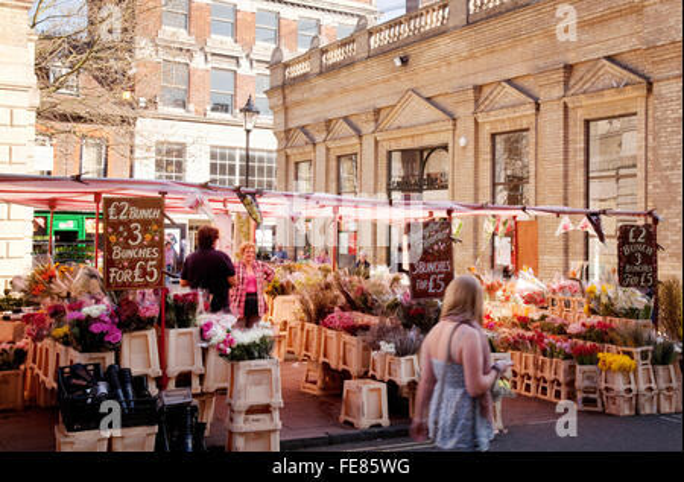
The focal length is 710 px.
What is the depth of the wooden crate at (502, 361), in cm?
880.5
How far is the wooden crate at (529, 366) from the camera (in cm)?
1022.7
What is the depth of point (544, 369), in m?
9.945
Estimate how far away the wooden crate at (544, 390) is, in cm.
1002.3
